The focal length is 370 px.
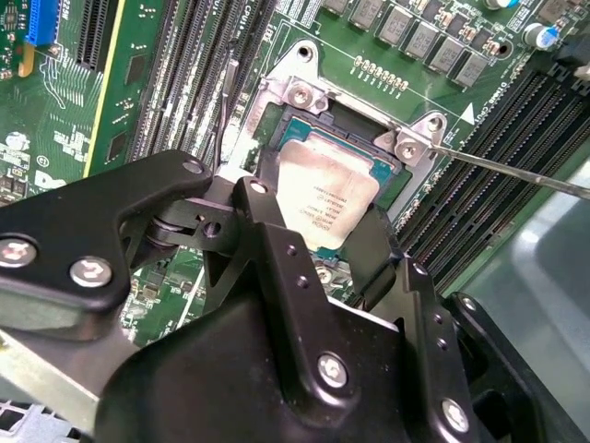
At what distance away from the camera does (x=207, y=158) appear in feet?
0.490

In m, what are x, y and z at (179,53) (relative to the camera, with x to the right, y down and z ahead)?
(-0.041, -0.059, 0.130)

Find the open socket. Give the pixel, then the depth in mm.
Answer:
[293, 119], 139 mm

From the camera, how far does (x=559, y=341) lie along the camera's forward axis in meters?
0.129

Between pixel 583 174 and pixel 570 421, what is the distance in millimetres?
104

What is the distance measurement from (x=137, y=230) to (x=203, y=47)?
7.3 centimetres

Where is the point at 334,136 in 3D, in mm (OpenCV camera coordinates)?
(16, -32, 142)

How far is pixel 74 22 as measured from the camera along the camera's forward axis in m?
0.128

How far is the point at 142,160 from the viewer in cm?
10.2

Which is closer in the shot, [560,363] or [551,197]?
[560,363]

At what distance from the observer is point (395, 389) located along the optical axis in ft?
0.249

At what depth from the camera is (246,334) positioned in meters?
0.070

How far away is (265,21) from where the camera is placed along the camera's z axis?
12.4cm

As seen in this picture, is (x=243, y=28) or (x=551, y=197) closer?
(x=243, y=28)

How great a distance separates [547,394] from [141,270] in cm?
17.1

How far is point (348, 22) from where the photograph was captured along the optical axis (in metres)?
0.125

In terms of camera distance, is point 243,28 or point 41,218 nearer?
point 41,218
